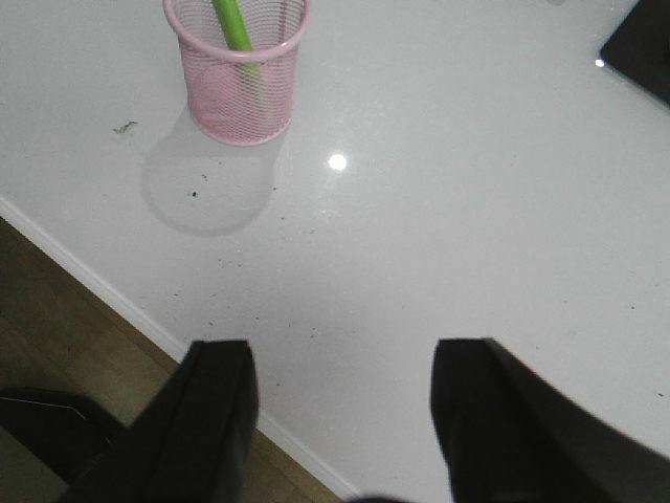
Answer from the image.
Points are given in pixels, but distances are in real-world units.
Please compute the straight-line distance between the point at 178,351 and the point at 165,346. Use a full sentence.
The real-world distance between the point at 178,351 and the point at 165,346 is approximately 0.009 m.
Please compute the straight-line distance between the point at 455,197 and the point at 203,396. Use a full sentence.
The real-world distance between the point at 455,197 and the point at 203,396 is approximately 0.336 m.
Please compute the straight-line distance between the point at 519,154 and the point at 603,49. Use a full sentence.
The real-world distance between the point at 519,154 and the point at 603,49 is approximately 0.157 m.
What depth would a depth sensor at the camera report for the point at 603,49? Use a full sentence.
From the lens, the point at 603,49 is about 0.485 m away.
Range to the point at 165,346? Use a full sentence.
From the look of it, the point at 165,346 is 0.326 m from the camera.
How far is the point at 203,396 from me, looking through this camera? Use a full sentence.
From the look of it, the point at 203,396 is 0.091 m from the camera.
